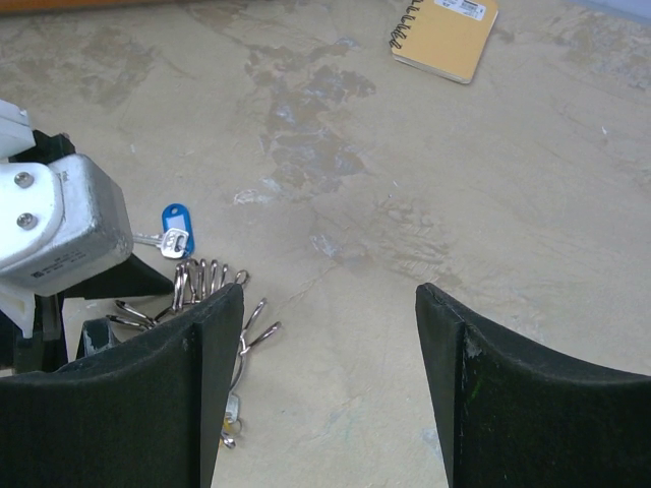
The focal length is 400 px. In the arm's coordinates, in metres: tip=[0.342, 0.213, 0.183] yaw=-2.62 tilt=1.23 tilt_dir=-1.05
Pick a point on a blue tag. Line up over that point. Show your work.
Blue tag: pixel (177, 214)
Spot straight below the gripper: (329, 343)
Gap right in the image ~ -0.127 m
Gap up in the image ~ 0.105 m
Image right, in the arm's axes = (cos(yaw), sin(yaw)) = (cos(-2.62), sin(-2.62)) = (-0.867, -0.498)
Image up, in the arm's axes = (-sin(yaw), cos(yaw)) = (0.498, -0.867)
Move = gap right * image right + gap up * image up = -0.127 * (-0.867, -0.498) + 0.105 * (0.498, -0.867) = (0.162, -0.028) m
New position = tip + move = (0.342, 0.213) + (0.162, -0.028) = (0.504, 0.185) m
Length of the move = sqrt(0.162**2 + (-0.028)**2) = 0.164 m
Lined up already (within 0.02 m)? 0.164 >= 0.02, so no
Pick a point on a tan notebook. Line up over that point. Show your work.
Tan notebook: pixel (439, 38)
Spot straight below the gripper: (329, 343)
Gap right in the image ~ 0.107 m
Gap up in the image ~ 0.287 m
Image right, in the arm's axes = (cos(yaw), sin(yaw)) = (cos(-2.62), sin(-2.62)) = (-0.867, -0.498)
Image up, in the arm's axes = (-sin(yaw), cos(yaw)) = (0.498, -0.867)
Move = gap right * image right + gap up * image up = 0.107 * (-0.867, -0.498) + 0.287 * (0.498, -0.867) = (0.050, -0.302) m
New position = tip + move = (0.342, 0.213) + (0.050, -0.302) = (0.392, -0.089) m
Length of the move = sqrt(0.050**2 + (-0.302)**2) = 0.306 m
Lined up already (within 0.02 m)? 0.306 >= 0.02, so no
